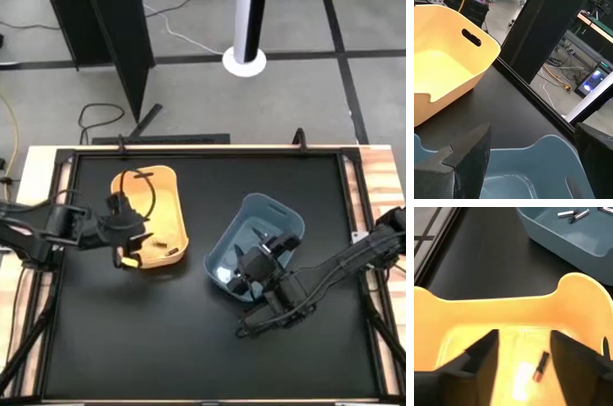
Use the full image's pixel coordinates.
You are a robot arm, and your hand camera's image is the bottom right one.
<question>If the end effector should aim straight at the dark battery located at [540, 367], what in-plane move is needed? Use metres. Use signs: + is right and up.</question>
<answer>[0.035, -0.111]</answer>
